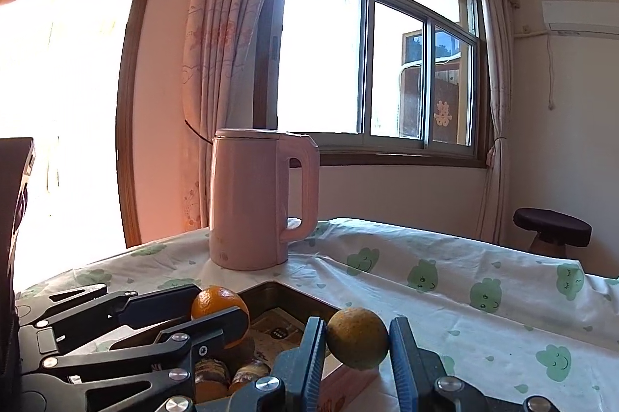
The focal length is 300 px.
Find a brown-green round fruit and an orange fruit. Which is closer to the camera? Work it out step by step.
Brown-green round fruit: at (357, 338), depth ≈ 11.2 cm
Orange fruit: at (216, 298), depth ≈ 16.0 cm
Compare the depths: 11.2 < 16.0
Closer to the camera: brown-green round fruit
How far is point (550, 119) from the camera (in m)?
1.885
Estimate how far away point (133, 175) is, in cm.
84.7
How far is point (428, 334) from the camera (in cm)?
31.1
